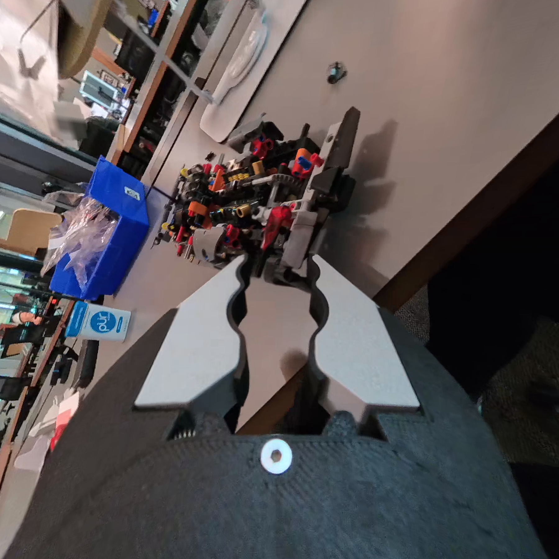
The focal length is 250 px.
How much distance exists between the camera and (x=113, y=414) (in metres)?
0.059

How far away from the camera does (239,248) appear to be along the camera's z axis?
0.541 ft

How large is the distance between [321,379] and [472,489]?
0.116 ft

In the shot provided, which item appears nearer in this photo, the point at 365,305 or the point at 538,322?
the point at 365,305

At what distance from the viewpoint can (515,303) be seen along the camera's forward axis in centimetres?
19.6

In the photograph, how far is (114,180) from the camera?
0.545m

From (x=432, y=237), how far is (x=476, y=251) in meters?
0.032

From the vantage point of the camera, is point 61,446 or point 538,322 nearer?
point 61,446

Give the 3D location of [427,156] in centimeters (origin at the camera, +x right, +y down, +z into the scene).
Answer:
(7.6, -6.3, 13.0)

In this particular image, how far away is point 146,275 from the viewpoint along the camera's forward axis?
0.417m

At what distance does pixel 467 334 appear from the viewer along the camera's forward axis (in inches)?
6.60

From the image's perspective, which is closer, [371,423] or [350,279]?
[371,423]

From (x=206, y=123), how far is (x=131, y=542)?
18.98 inches

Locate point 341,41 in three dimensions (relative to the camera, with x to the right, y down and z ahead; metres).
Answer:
(0.052, -0.201, 0.216)

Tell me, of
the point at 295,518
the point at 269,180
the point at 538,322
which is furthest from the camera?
the point at 538,322

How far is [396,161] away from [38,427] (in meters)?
0.812

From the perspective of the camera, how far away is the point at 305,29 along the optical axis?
0.268 meters

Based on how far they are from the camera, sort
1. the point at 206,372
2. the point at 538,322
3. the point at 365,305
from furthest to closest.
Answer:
the point at 538,322, the point at 365,305, the point at 206,372

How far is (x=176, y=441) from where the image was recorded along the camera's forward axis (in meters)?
0.051

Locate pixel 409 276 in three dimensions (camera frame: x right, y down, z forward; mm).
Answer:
(65, -1, 126)

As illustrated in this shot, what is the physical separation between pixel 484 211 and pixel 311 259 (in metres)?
0.082

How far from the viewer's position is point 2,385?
3.883 meters

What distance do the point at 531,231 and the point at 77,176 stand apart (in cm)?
95.3
